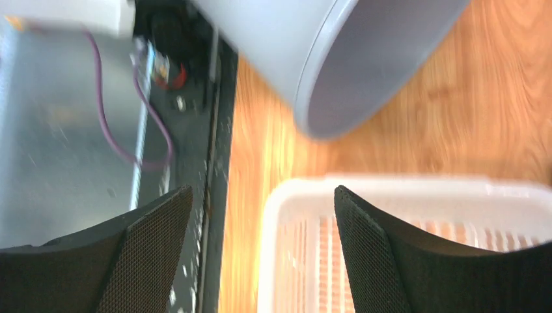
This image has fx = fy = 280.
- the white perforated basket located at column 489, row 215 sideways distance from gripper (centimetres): right by 22.5
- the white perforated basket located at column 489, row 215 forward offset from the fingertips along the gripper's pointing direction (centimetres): 5.4
